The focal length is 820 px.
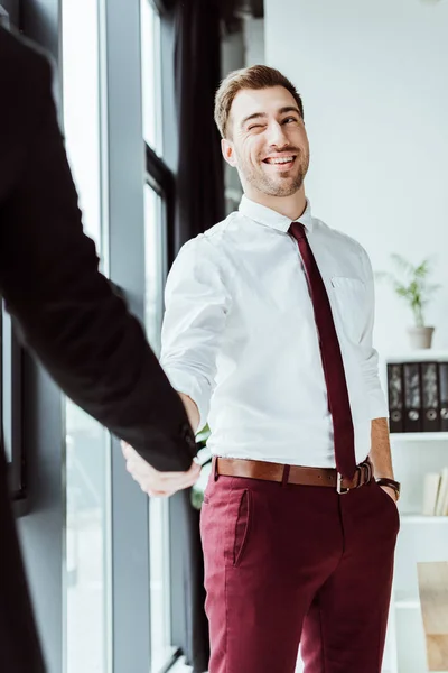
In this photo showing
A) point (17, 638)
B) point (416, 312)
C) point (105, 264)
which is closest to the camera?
point (17, 638)

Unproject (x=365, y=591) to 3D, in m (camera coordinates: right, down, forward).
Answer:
(0.29, 0.52, 1.68)

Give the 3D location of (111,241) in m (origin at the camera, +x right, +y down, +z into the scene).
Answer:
(-0.42, -0.35, 3.07)

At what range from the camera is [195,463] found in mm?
1064

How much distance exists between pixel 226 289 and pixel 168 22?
267 cm

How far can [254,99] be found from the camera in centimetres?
191

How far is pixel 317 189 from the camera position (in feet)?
13.1

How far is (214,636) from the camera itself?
163 cm

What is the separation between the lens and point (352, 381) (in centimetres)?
181

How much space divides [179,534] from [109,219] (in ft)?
5.43

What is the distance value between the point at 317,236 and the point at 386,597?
33.0 inches

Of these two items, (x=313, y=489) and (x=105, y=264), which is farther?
(x=105, y=264)

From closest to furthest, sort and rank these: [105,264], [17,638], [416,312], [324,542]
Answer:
1. [17,638]
2. [324,542]
3. [105,264]
4. [416,312]

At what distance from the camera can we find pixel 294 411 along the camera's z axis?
1697 mm

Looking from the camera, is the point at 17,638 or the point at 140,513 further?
the point at 140,513

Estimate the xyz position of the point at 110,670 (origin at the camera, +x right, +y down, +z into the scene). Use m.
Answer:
(-0.43, 1.26, 3.10)

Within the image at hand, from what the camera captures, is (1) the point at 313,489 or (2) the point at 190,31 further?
(2) the point at 190,31

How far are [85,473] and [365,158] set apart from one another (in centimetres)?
209

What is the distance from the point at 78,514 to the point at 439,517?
5.24 feet

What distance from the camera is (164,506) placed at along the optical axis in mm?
3955

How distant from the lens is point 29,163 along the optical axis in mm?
661

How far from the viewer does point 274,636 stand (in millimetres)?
1569

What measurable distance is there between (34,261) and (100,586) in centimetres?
257
